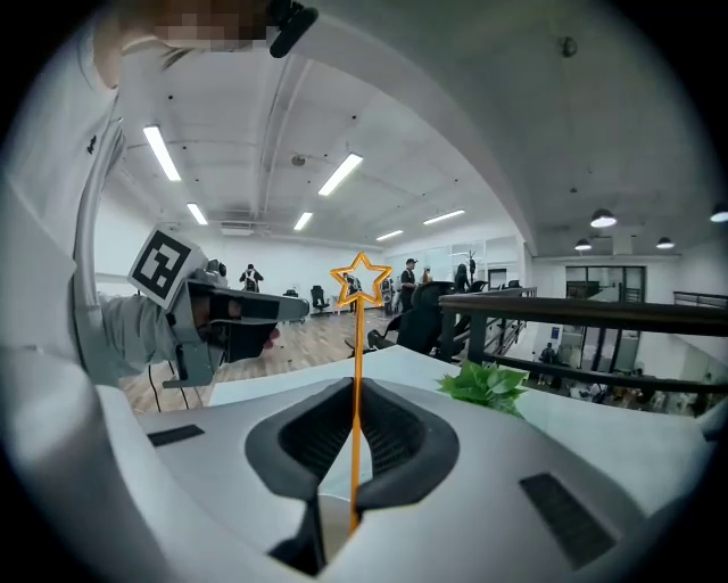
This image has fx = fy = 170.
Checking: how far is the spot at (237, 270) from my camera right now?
I'd estimate 470.8 cm.
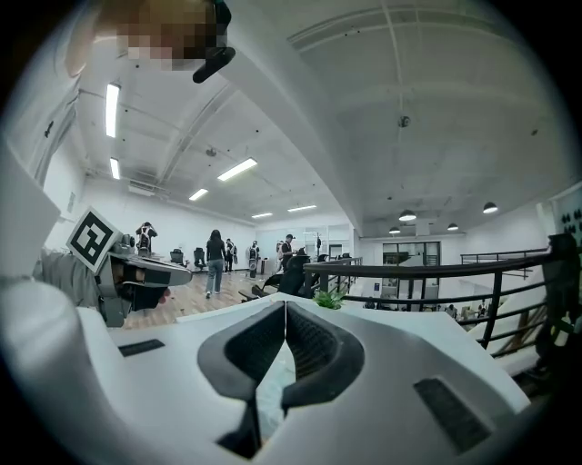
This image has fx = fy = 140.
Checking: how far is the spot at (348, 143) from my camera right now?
I'd estimate 264.5 cm.
